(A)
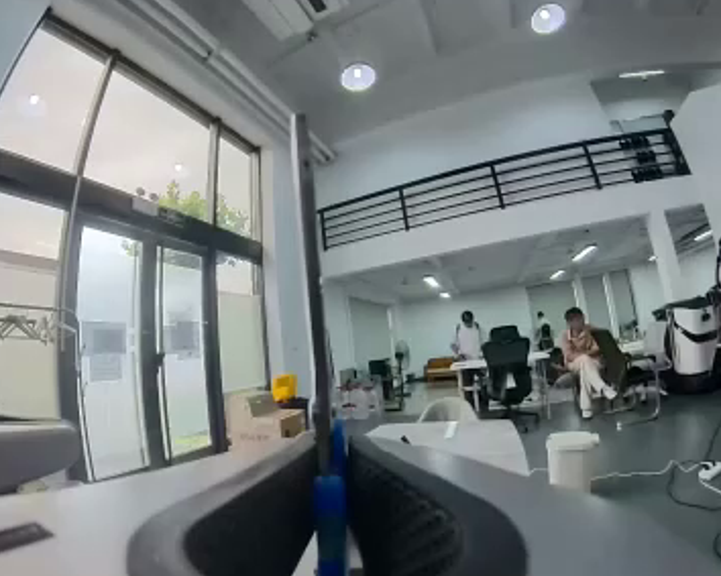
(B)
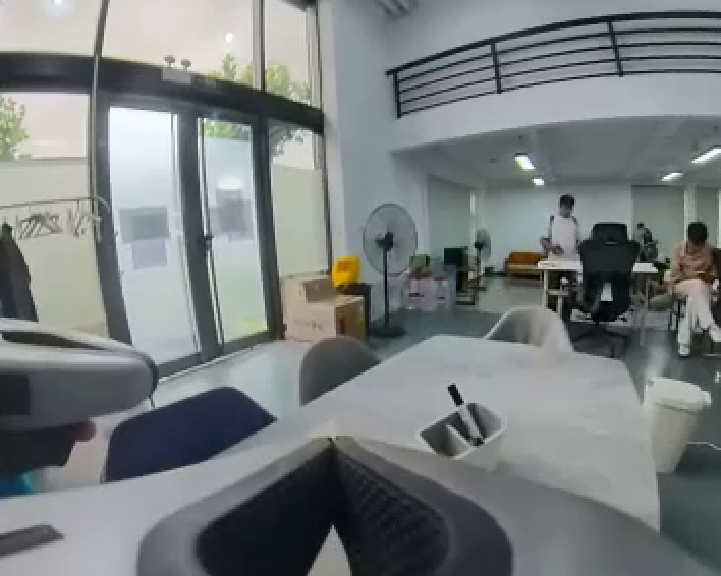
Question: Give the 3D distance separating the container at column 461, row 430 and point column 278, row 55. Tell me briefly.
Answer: Close to 13.3 feet.

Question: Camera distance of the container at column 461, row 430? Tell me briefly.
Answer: About 1.5 feet from the camera.

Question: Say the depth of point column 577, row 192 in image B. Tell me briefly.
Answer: It's 18.1 feet away.

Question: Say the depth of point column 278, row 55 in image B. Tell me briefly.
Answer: About 9.8 feet from the camera.

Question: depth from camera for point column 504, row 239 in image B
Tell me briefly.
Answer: 21.4 feet from the camera.

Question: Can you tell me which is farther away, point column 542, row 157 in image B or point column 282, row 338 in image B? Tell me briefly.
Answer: Point column 542, row 157 in image B, I'd say.

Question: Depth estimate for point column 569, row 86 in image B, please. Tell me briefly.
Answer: It's 8.7 feet away.

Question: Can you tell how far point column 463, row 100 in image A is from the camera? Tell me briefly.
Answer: I'd say 14.8 feet.

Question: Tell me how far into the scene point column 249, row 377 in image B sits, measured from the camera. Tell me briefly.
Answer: Depth: 7.7 feet.

